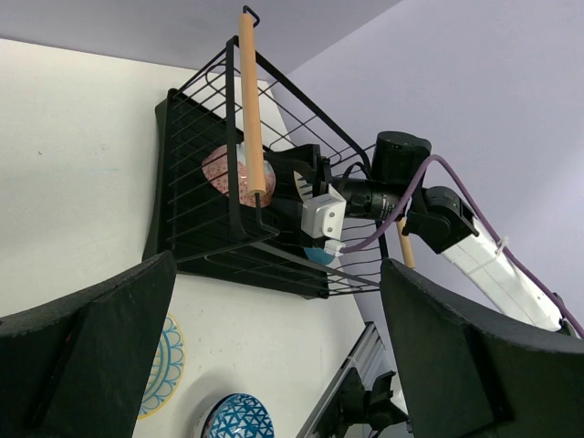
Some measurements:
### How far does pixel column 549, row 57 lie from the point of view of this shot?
roughly 0.676 meters

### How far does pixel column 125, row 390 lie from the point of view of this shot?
roughly 0.107 meters

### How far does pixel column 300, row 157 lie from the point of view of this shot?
roughly 0.502 meters

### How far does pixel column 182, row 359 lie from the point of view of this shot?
roughly 0.428 meters

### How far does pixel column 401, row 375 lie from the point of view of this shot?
roughly 0.120 meters

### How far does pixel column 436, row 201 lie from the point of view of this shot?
roughly 0.455 meters

